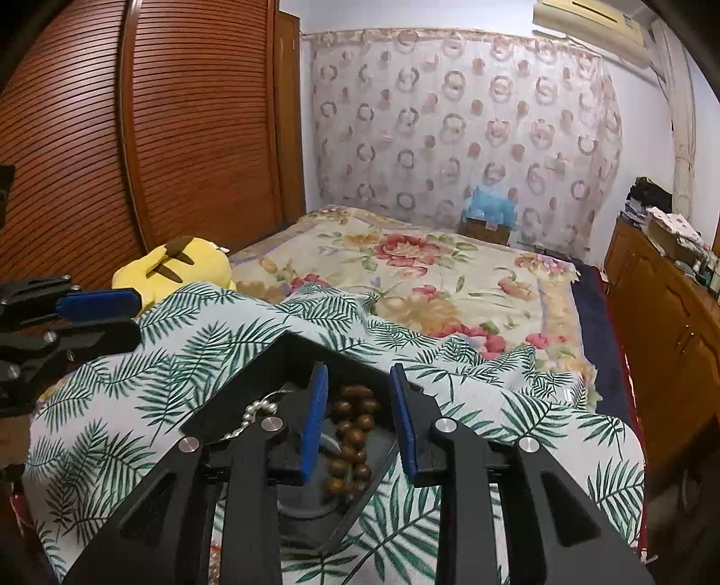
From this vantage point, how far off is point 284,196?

4.3 feet, roughly.

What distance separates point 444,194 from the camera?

Approximately 5.9 feet.

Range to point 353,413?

I'd estimate 0.7 feet.

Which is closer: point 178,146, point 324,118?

It looks like point 178,146 is nearer.

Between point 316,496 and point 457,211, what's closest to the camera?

Point 316,496 is closer to the camera.

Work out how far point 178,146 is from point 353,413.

Roughly 3.3 feet in a straight line.

